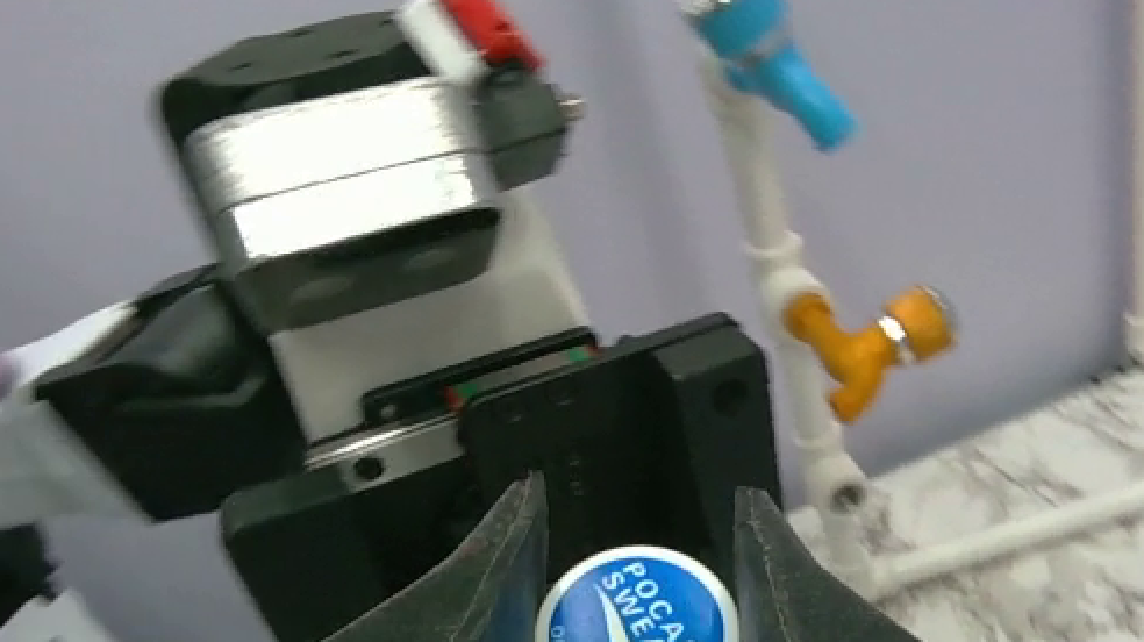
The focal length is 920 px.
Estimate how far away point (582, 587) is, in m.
0.128
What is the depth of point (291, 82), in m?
0.198
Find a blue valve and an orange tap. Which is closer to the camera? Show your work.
Blue valve: at (735, 5), depth ≈ 36.1 cm
Orange tap: at (917, 331), depth ≈ 47.1 cm
Depths: 36.1 < 47.1
Closer: blue valve
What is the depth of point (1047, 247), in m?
0.823
